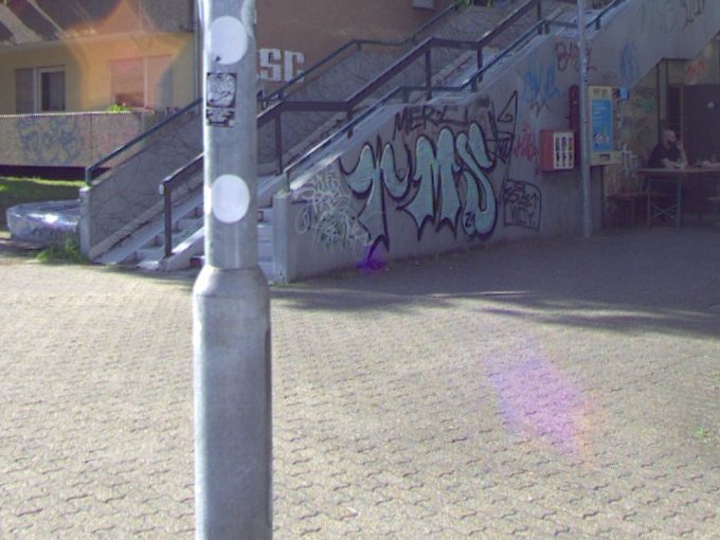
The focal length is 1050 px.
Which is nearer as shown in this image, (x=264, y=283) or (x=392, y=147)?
(x=264, y=283)

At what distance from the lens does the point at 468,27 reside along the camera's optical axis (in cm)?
1756

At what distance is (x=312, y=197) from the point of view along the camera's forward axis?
10.1m

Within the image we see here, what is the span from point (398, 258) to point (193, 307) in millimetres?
3177

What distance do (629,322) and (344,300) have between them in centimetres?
220

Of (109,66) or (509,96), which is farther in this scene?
(109,66)

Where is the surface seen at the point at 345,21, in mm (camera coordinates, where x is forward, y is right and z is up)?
(25414, -375, 5838)

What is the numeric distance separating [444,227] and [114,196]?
381 cm

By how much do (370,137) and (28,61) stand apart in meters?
17.8

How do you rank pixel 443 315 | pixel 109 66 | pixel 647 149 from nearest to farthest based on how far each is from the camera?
pixel 443 315
pixel 647 149
pixel 109 66

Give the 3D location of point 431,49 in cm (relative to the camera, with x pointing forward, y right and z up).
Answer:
(1678, 112, 339)

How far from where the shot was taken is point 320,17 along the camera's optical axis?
81.0 feet

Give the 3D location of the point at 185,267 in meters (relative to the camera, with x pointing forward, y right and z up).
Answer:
(11.03, -1.85, 0.02)

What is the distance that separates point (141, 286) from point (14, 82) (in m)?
18.7

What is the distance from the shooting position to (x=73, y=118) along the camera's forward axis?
73.6ft

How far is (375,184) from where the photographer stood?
10.8m

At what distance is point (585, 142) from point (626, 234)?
1.23 metres

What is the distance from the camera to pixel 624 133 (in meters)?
14.5

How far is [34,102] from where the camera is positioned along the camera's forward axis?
25.9 metres

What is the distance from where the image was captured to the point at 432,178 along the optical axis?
11638mm

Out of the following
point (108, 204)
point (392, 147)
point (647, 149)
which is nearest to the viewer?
point (392, 147)

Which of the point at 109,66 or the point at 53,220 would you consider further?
the point at 109,66

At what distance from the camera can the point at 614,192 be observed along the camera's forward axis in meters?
14.9
